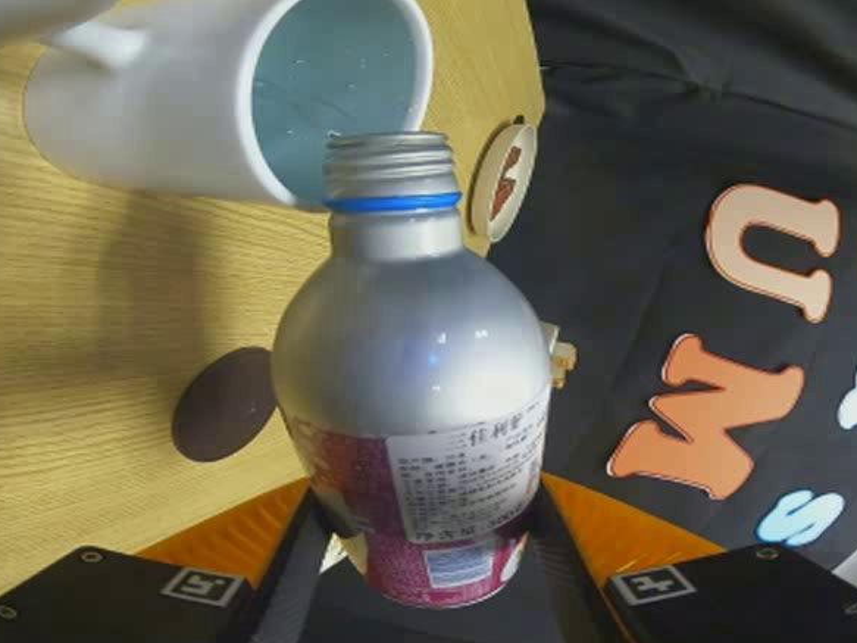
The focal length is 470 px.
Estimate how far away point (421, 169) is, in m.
0.093
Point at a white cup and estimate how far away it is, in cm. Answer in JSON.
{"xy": [191, 91], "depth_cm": 7.3}
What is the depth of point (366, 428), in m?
0.095
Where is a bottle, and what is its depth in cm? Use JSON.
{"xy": [413, 386], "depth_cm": 9.2}
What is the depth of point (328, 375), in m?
0.096
